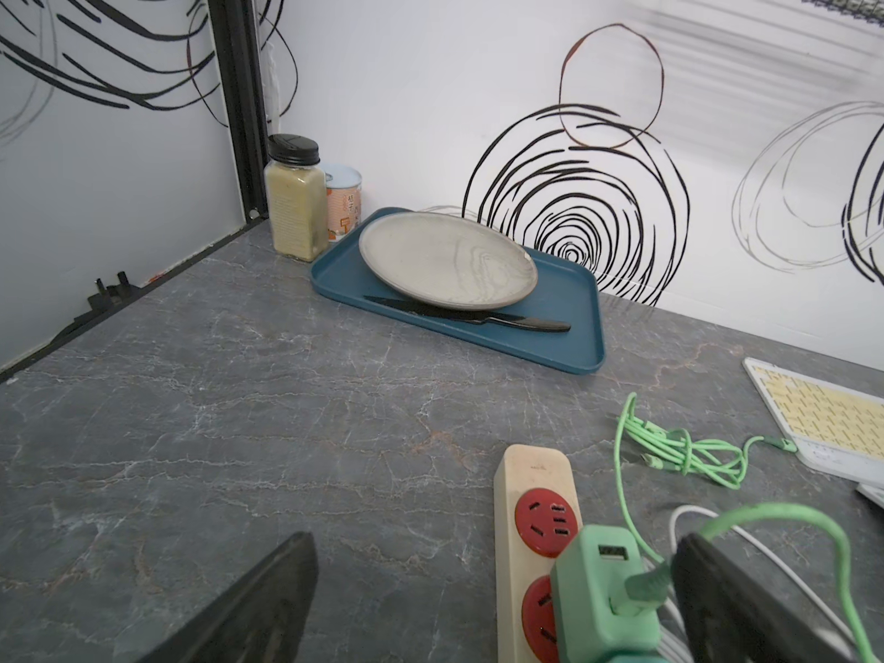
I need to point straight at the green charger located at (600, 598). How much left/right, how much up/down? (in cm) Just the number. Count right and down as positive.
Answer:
(3.9, 5.6)
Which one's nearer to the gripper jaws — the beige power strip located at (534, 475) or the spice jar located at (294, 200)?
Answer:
beige power strip
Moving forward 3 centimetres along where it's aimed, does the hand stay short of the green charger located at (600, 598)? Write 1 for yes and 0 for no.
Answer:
0
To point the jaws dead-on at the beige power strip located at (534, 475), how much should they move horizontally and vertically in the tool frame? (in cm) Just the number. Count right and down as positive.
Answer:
(2.4, 8.9)
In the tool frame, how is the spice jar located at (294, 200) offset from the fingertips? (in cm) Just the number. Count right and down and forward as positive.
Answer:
(-19.2, -3.7, 30.6)
